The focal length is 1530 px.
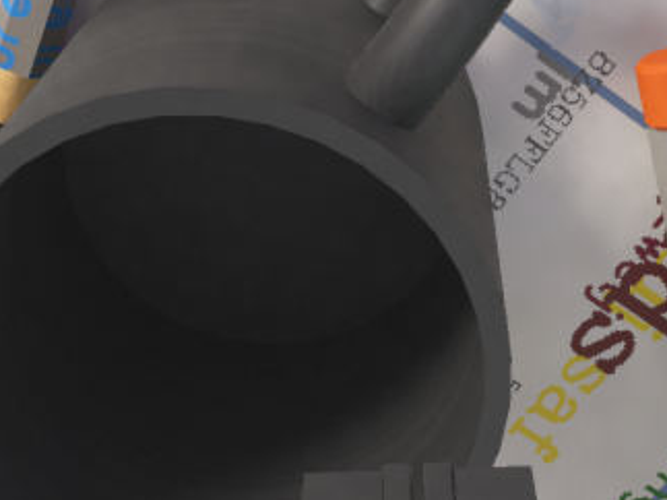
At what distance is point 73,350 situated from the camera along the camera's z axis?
0.221 m

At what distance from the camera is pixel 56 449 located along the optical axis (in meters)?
0.200

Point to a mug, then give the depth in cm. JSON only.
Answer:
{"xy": [234, 253], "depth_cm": 24.5}

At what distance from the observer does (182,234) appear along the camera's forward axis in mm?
244

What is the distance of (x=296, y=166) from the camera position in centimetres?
23.9

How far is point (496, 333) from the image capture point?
0.550 ft

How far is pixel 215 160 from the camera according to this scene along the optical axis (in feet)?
0.784

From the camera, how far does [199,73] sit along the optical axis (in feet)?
0.536

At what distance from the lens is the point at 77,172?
0.791ft
